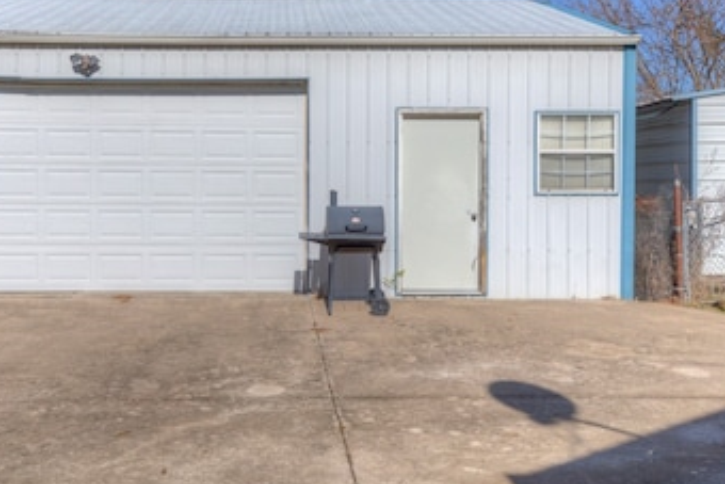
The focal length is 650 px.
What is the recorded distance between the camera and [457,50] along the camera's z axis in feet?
25.0

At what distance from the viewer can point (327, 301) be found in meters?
7.41

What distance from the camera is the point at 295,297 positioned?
7804 mm

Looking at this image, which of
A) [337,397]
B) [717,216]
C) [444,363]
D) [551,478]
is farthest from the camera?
[717,216]

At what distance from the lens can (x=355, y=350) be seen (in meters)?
5.72

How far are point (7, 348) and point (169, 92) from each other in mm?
3514

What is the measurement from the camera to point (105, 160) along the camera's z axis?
301 inches

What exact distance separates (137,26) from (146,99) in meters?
1.04

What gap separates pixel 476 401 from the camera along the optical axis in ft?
14.8

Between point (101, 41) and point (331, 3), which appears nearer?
point (101, 41)

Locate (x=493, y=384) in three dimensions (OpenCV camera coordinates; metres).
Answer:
(0.92, 1.00, 4.89)

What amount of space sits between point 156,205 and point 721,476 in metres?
6.19

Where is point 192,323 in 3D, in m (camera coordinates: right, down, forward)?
(-1.72, 0.80, 6.55)

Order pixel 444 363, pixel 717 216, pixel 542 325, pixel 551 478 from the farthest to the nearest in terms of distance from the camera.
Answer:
pixel 717 216 → pixel 542 325 → pixel 444 363 → pixel 551 478

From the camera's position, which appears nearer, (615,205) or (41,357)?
(41,357)

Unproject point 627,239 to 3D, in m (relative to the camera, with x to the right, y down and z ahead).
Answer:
(3.10, -0.06, 7.99)

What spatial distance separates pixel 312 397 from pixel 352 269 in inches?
125

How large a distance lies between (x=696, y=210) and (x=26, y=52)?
8293mm

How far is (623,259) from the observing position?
801 centimetres

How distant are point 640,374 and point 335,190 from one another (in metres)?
3.81

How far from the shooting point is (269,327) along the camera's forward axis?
6.43m

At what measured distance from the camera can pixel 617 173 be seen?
7.87 m

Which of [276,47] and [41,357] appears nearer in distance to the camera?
[41,357]
